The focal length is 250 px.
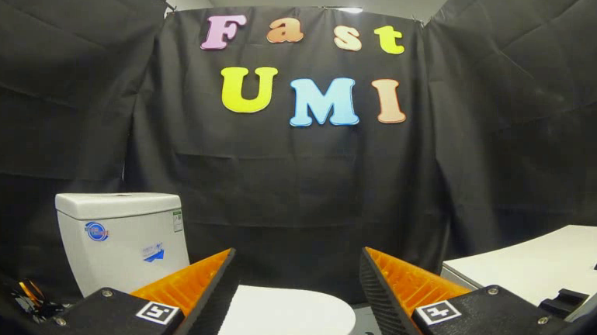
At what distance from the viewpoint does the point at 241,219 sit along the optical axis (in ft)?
4.046

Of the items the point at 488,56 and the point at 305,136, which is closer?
the point at 488,56

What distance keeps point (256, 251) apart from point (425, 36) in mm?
1787

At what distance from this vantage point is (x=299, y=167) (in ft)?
4.096

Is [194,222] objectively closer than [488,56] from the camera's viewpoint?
No

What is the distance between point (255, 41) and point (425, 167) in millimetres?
1320

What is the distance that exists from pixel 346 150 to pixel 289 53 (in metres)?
0.756

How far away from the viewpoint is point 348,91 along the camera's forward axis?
1.278m

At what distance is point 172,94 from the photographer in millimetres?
1245

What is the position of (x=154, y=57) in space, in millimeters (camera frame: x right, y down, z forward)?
(-945, -772, 1256)

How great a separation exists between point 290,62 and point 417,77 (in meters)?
0.756

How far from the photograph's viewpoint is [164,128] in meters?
1.227

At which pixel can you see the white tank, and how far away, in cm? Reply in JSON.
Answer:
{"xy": [121, 236], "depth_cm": 43.1}

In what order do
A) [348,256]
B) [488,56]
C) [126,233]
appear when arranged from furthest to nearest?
[348,256] → [488,56] → [126,233]

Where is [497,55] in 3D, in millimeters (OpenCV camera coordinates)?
(830, -502, 678)

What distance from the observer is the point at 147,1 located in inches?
42.27

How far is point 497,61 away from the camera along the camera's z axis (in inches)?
26.97

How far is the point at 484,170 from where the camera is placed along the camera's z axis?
777 mm
